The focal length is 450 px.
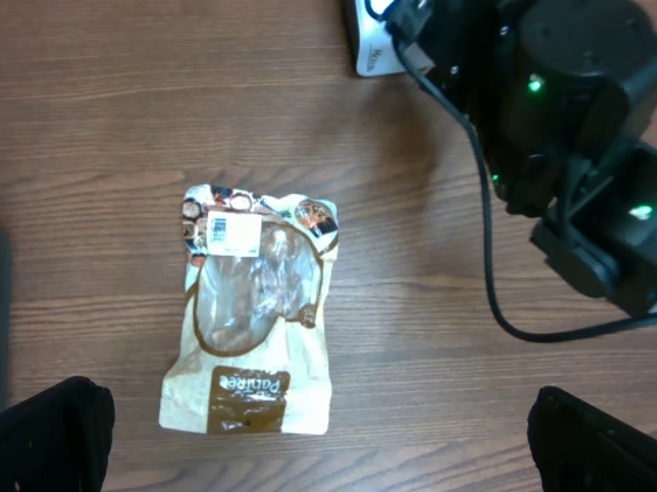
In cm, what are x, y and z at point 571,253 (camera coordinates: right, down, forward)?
(13.9, 0.4, 25.6)

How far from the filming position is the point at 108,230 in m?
0.429

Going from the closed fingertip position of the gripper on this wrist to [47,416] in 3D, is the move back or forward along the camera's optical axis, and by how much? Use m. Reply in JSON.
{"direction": "back", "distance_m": 0.018}

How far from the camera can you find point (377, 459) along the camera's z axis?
1.390 ft

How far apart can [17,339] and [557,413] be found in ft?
1.538

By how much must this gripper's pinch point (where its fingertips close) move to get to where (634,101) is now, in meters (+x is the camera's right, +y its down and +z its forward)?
(0.140, -0.099, 0.105)

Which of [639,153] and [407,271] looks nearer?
[639,153]

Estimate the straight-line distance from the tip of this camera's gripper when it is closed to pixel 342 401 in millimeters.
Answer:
353

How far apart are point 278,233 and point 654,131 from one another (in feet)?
1.438

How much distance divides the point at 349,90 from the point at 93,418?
0.438m

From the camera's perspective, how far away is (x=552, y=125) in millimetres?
232

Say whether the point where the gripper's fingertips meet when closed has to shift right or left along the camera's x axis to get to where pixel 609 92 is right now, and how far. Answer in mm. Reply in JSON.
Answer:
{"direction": "right", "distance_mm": 132}

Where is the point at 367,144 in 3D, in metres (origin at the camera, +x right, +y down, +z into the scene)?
(0.040, -0.107, 0.468)

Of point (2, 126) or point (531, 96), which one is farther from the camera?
point (2, 126)

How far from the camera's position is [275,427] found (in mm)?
409

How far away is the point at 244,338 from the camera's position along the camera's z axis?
1.336 feet

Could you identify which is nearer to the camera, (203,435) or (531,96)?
(531,96)

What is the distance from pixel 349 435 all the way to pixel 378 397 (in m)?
0.045

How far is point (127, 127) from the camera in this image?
0.445 m

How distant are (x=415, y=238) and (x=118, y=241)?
0.295 m

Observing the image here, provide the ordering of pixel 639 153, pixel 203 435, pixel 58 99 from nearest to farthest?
pixel 639 153 → pixel 203 435 → pixel 58 99

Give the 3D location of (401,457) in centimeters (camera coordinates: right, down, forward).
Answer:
(7.0, 20.3, 42.6)

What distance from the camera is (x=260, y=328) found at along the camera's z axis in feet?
1.340

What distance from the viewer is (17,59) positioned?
1.458 feet

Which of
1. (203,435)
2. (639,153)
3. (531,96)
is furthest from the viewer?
(203,435)

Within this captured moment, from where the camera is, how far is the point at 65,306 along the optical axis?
0.416 m

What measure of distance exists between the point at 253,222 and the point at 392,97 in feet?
0.671
